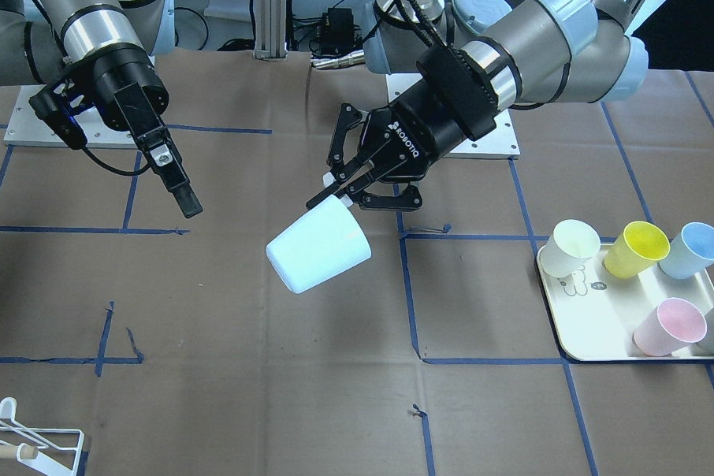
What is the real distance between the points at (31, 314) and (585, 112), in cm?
114.0
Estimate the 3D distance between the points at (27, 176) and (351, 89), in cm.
65.2
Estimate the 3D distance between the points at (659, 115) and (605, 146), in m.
0.175
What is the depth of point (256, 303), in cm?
90.2
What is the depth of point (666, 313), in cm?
87.2
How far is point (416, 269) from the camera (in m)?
0.950
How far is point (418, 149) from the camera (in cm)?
54.1
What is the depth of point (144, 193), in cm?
100.6
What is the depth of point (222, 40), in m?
2.228
